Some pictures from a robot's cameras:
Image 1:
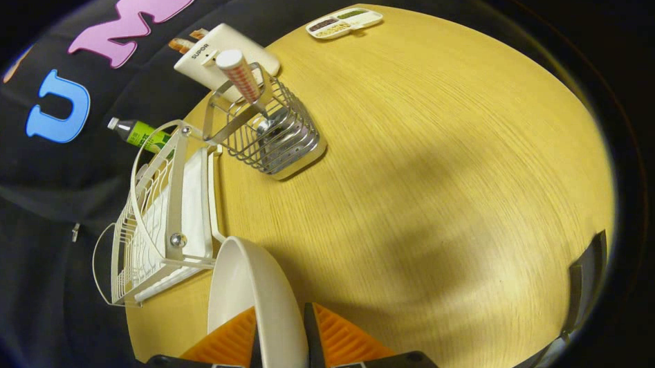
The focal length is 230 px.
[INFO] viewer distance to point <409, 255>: 13.9 cm
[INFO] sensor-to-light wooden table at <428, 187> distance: 15.3 cm
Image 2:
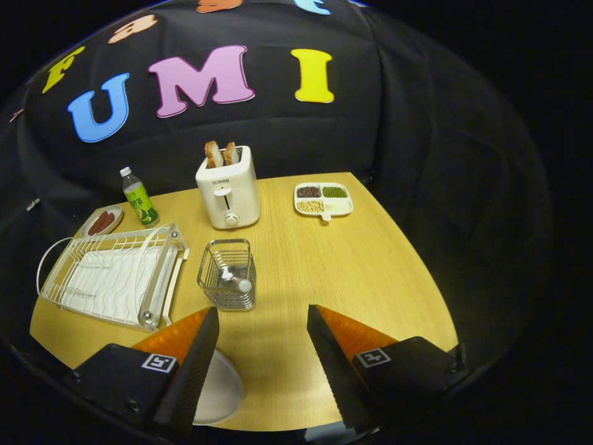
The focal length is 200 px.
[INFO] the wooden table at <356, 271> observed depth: 34.4 cm
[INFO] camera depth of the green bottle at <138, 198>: 40.1 cm
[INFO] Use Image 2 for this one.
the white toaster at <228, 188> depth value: 37.6 cm
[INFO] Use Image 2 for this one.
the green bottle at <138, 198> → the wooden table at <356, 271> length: 54.3 cm
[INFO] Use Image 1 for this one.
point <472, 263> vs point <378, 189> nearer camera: Point <472, 263>
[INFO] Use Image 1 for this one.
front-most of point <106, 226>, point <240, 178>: Point <240, 178>
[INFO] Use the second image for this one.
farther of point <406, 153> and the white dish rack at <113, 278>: Point <406, 153>
